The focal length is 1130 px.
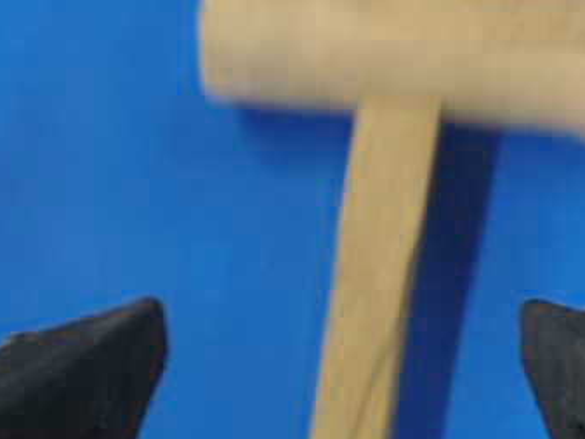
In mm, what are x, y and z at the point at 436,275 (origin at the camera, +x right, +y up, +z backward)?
(39, -15, -307)

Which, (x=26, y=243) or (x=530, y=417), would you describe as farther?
(x=26, y=243)

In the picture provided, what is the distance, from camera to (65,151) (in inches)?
13.51

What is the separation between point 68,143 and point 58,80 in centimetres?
2.4

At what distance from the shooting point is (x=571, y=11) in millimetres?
300

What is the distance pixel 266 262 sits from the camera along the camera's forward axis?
31.5cm

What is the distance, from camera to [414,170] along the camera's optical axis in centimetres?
30.3

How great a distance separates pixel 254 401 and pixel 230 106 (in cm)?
9.4

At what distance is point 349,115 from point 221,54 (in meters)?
0.04

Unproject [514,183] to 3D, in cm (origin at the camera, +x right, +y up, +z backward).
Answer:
(6.3, 1.0, -31.8)

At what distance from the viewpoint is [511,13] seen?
0.30 metres

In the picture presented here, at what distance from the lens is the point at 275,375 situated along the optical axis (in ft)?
0.98

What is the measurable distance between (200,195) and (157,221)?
0.01 metres

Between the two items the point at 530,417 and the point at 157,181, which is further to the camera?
the point at 157,181

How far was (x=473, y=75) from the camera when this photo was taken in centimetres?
30.3

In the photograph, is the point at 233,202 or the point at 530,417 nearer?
the point at 530,417

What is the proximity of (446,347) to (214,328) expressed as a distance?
0.06 m

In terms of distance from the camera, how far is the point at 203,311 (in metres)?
0.31

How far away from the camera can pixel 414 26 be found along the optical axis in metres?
0.30

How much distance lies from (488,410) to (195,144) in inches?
4.64

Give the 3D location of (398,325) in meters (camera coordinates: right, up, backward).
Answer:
(0.027, -0.027, -0.286)
